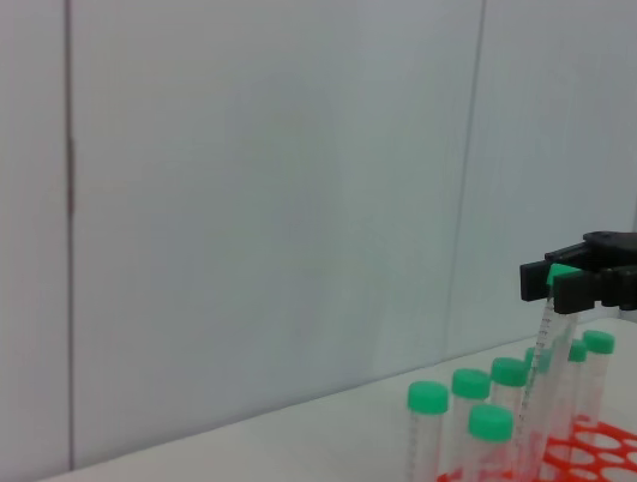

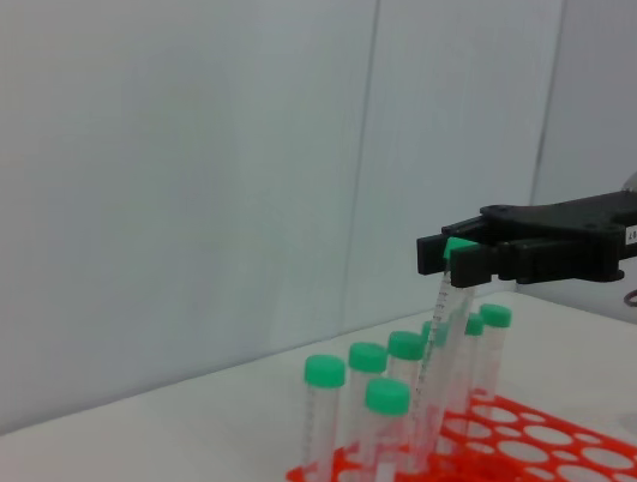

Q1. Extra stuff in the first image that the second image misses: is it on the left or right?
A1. Left.

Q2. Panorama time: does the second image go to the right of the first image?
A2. Yes.

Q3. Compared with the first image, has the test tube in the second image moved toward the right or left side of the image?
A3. Left.

